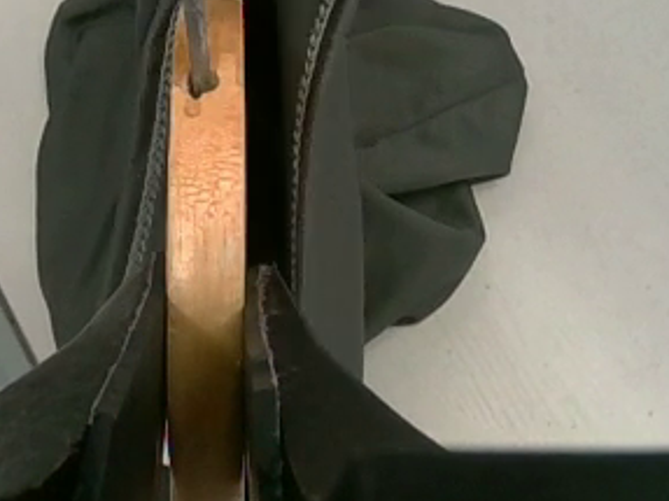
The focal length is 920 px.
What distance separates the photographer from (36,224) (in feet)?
1.457

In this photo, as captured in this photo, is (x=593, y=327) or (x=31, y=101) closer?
(x=593, y=327)

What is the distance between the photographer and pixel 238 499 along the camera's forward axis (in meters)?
0.128

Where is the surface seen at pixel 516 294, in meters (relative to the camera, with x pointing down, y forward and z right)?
(0.020, 0.432, 0.083)

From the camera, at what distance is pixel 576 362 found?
42.3 centimetres

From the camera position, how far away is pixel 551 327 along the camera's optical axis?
0.427 m

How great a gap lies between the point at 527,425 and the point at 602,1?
21.8 centimetres

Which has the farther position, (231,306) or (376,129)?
(376,129)

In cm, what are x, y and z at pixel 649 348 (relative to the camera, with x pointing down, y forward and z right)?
(4.3, 42.4, 13.9)

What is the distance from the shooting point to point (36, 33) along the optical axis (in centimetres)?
47.5

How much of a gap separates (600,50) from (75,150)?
26.7cm

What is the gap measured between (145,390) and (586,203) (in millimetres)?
369

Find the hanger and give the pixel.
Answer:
[208,192]

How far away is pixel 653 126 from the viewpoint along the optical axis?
453 millimetres

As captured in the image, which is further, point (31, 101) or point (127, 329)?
point (31, 101)

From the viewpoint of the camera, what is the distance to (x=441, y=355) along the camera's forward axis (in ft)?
1.393

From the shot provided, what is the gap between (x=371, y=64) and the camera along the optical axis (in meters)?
0.427

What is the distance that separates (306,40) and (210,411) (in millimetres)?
83
